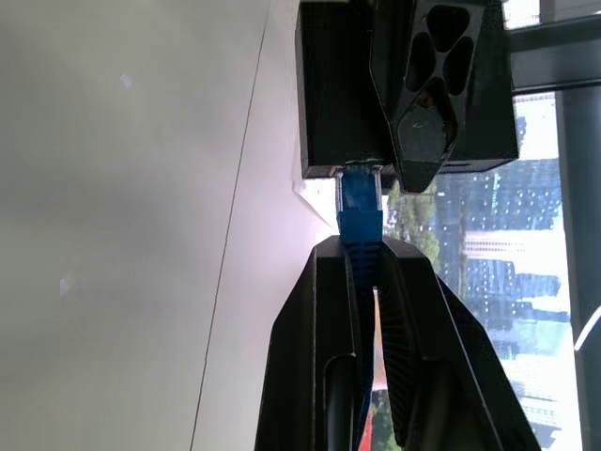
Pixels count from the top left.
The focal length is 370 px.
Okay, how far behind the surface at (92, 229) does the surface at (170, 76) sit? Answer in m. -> 0.057
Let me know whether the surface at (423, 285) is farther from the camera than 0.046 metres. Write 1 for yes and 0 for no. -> 1
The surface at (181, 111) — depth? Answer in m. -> 0.231
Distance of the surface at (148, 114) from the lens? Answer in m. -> 0.202
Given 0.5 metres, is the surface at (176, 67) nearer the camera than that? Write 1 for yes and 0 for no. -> 1
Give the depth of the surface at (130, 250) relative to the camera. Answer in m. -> 0.185
